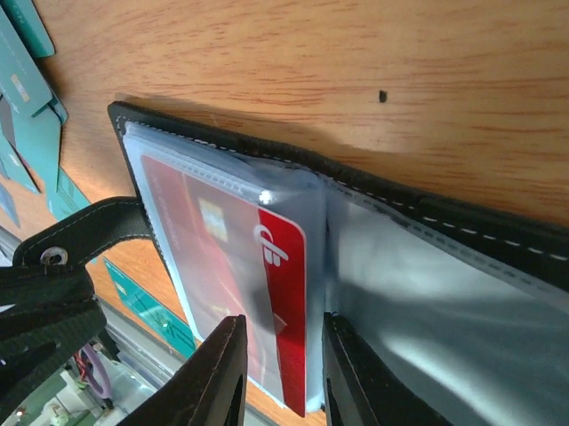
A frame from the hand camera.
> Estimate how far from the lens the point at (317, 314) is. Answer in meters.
0.086 meters
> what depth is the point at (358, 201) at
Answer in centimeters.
6.8 centimeters
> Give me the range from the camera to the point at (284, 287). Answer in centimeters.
8.1 centimeters
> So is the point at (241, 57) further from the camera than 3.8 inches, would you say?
no
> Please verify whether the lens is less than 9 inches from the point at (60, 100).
yes
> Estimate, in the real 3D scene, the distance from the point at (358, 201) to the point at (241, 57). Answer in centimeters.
3.9 centimeters
